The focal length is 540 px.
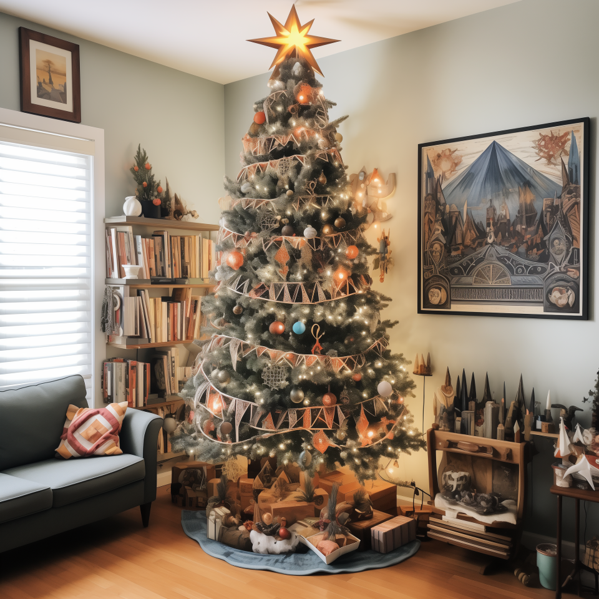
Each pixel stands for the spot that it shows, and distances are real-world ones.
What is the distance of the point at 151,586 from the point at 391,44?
340cm

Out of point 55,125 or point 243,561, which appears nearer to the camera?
point 243,561

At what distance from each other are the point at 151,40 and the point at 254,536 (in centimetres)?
312

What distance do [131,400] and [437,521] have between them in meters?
2.06

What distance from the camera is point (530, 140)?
9.76 feet

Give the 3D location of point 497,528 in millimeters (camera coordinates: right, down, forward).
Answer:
(1005, 1164, 2748)

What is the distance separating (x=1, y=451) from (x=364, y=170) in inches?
108

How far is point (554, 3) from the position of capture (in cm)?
288

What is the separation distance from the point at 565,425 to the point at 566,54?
195cm

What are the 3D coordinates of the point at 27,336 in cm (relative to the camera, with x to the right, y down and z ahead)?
(-166, 23, 330)

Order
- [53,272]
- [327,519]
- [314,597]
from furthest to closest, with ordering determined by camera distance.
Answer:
[53,272] > [327,519] > [314,597]

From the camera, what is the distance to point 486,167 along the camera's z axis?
3.13m

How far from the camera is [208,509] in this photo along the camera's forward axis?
121 inches

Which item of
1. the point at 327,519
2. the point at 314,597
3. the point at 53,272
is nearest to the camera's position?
the point at 314,597

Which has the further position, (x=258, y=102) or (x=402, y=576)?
(x=258, y=102)

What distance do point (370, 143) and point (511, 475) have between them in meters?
2.22

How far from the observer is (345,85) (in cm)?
373

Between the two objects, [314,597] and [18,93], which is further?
[18,93]

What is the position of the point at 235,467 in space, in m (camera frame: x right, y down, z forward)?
(-0.38, 1.01, 3.26)

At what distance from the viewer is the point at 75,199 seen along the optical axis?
3.52 metres

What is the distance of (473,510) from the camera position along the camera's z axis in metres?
2.77

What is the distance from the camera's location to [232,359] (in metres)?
2.96

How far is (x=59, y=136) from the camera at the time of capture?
3408 mm
